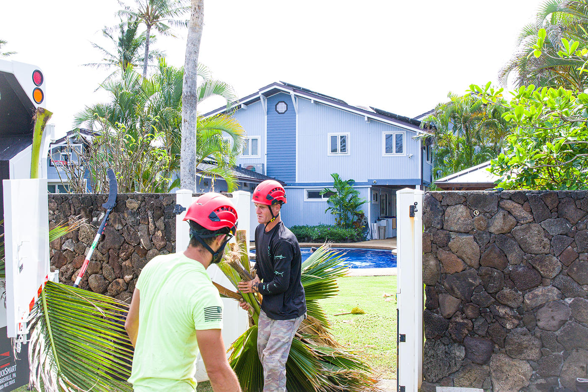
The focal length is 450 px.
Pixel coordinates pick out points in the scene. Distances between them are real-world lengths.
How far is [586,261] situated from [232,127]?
10.2 m

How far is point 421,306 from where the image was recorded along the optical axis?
440cm

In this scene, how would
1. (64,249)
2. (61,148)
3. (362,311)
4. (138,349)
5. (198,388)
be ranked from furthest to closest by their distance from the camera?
(61,148), (362,311), (64,249), (198,388), (138,349)

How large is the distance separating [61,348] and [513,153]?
15.2ft

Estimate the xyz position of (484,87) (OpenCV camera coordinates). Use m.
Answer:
(2.23, -1.27, 5.23)

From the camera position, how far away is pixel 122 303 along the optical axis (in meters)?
3.69

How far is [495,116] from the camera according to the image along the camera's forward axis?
21.8 m

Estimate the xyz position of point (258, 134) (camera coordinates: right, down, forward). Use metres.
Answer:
(-1.98, -3.38, 24.61)

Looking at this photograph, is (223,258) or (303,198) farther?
(303,198)

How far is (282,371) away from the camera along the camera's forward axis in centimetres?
350

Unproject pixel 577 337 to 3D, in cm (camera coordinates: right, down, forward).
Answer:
(265, 132, 417)

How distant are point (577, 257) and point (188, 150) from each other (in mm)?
6647

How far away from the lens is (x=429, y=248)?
4.46 meters

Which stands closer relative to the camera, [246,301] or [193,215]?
[193,215]

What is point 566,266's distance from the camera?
4191 millimetres

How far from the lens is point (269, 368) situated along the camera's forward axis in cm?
348

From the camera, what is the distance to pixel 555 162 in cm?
477

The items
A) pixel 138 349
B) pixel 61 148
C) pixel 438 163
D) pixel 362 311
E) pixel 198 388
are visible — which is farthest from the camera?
pixel 438 163

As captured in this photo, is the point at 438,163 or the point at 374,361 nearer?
the point at 374,361

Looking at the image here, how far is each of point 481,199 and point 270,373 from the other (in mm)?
2565

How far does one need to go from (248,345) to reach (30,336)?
1.67 metres

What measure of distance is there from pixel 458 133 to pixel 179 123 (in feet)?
52.7

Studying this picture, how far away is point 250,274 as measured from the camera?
3.81 m
